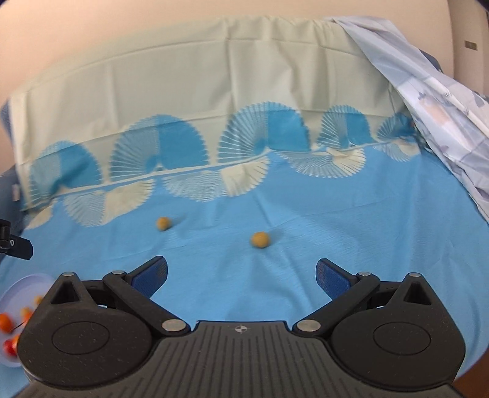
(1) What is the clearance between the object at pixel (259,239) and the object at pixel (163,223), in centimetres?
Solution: roughly 15 cm
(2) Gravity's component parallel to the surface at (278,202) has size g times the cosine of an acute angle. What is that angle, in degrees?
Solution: roughly 90°
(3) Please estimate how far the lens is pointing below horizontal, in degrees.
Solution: roughly 35°
